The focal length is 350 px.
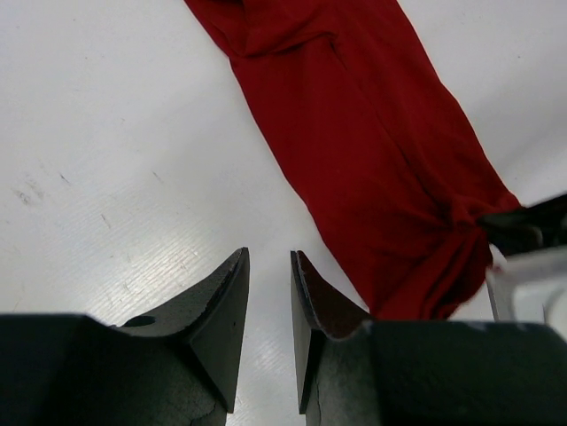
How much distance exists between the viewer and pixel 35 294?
0.312m

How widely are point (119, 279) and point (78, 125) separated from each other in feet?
0.516

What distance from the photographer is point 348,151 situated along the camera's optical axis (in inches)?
14.24

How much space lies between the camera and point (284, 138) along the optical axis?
35.7cm

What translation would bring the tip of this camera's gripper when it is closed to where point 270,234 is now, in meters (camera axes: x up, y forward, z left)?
(-0.002, 0.202, 0.006)

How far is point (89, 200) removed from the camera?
331 mm

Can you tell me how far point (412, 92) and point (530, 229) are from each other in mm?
231

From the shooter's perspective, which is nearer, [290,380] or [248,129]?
[290,380]

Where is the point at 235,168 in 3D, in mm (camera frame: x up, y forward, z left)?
(48, 356, 48)

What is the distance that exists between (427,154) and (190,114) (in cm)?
25.9

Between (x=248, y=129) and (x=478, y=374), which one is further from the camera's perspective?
(x=248, y=129)

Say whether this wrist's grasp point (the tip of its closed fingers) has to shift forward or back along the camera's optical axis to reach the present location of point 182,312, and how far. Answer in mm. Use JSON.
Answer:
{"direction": "back", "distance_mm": 70}

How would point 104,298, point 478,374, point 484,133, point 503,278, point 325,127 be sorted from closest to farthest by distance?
point 478,374
point 503,278
point 104,298
point 325,127
point 484,133

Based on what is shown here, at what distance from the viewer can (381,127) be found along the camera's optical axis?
1.212 ft

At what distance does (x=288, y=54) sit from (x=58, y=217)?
0.282 metres

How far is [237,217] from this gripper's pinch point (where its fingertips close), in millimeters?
204

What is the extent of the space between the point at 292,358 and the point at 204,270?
0.397 feet

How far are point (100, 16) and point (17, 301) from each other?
0.295 meters

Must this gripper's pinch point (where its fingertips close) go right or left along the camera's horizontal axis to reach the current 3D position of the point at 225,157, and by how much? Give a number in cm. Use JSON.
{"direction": "left", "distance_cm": 5.2}

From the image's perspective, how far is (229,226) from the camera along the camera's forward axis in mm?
346

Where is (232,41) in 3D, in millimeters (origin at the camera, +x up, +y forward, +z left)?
(181, 360, 52)

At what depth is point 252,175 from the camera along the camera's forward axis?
35.8 centimetres

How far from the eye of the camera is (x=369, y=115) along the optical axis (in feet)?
1.212

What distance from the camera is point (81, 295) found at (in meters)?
0.318

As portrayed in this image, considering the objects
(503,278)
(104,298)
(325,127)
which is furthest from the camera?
(325,127)

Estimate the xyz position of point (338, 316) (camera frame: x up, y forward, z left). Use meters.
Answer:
(-0.023, 0.078, -0.013)
